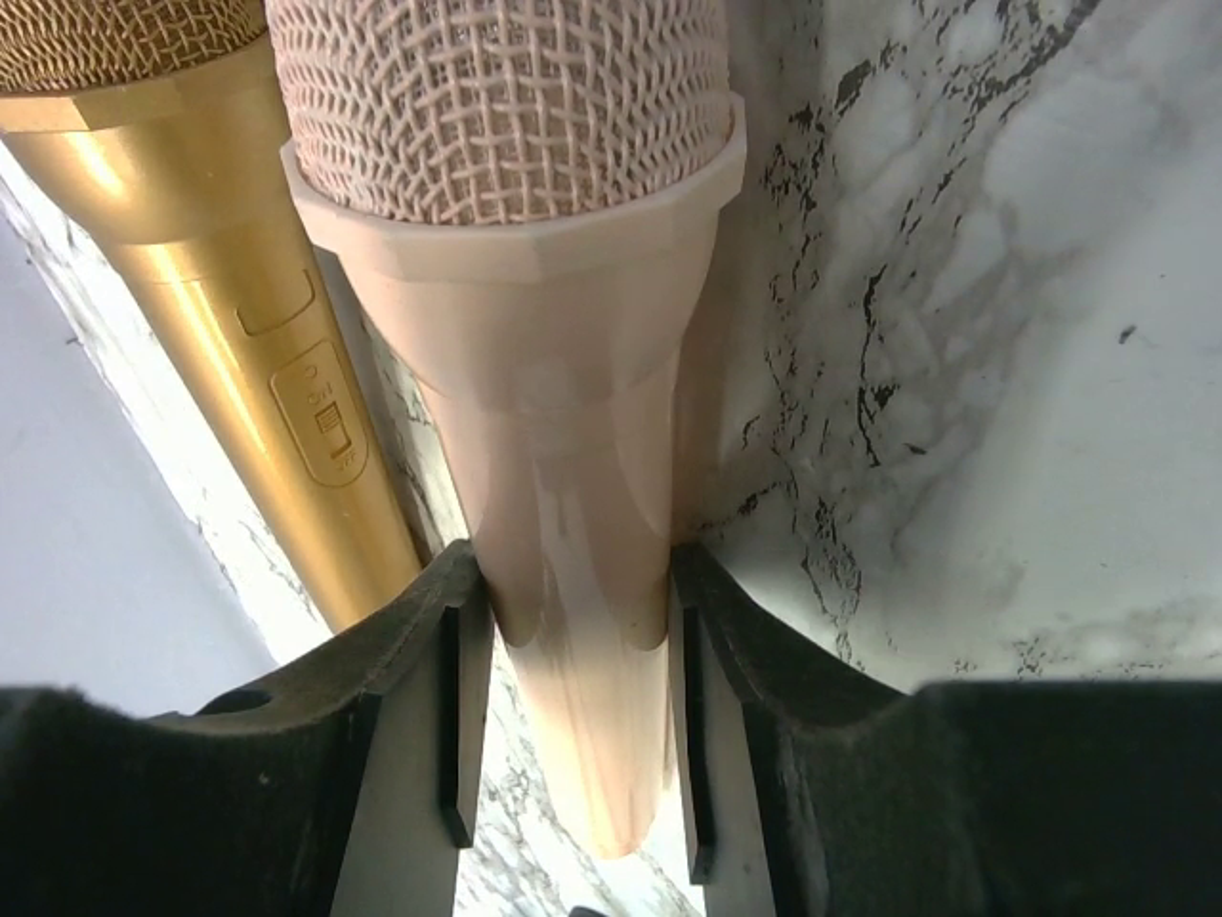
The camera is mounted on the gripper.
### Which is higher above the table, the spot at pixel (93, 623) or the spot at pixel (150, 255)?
the spot at pixel (93, 623)

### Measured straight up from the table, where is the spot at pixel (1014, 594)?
approx. 0 centimetres

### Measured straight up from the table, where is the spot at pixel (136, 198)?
approx. 4 centimetres

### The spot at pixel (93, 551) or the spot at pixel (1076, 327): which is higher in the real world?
the spot at pixel (93, 551)

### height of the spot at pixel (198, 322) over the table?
approx. 4 centimetres

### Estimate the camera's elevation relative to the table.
approx. 9 centimetres

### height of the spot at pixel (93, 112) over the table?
approx. 4 centimetres

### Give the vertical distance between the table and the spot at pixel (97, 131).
approx. 4 centimetres

